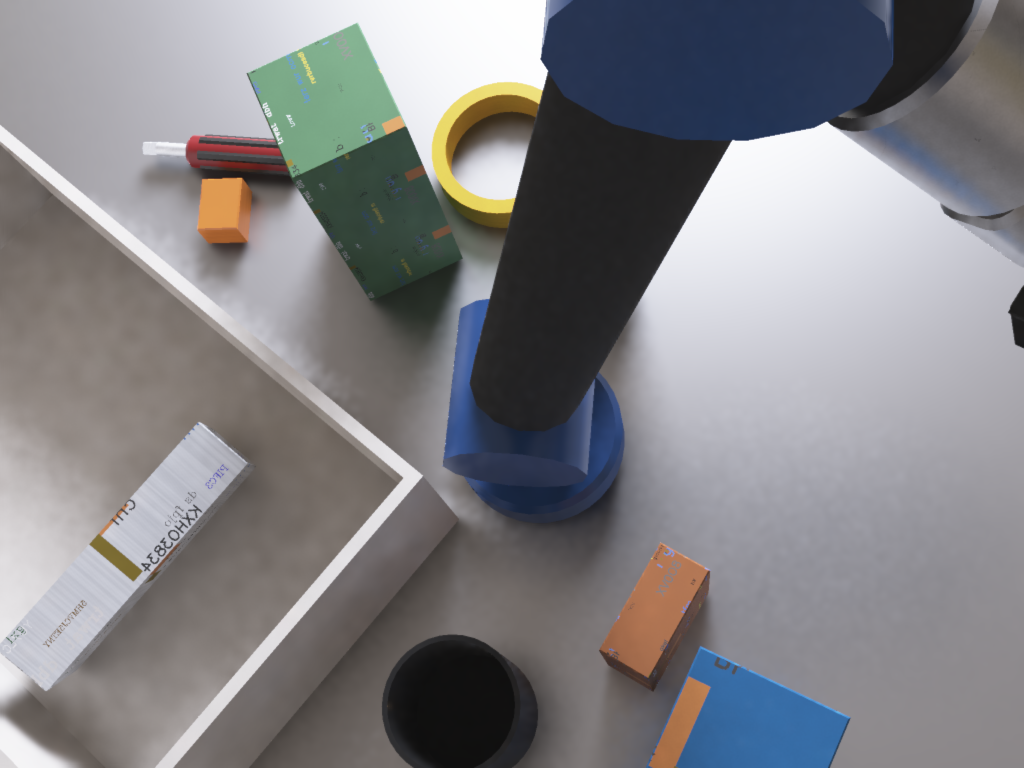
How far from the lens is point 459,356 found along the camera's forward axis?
74.1cm

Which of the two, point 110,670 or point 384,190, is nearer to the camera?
point 384,190

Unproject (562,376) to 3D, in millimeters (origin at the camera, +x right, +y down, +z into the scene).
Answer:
(23, -3, 608)

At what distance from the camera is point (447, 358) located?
0.877 m

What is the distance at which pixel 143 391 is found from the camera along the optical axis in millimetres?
894

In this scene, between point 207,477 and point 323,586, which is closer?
point 323,586

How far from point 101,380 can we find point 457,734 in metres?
0.333

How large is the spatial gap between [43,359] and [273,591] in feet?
0.754

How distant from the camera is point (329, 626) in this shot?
767mm

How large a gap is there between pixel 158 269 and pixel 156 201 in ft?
0.545

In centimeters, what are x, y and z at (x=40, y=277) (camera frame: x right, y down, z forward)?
(-32.2, -7.3, 92.8)

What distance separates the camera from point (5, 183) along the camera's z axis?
90.0 centimetres

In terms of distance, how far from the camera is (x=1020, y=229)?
440 millimetres

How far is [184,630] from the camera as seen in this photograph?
0.843 meters

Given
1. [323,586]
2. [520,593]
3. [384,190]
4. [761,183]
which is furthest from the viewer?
[761,183]

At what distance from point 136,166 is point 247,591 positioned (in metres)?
0.314

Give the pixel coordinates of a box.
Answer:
(355, 161)

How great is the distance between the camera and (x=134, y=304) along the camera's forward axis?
2.995 feet
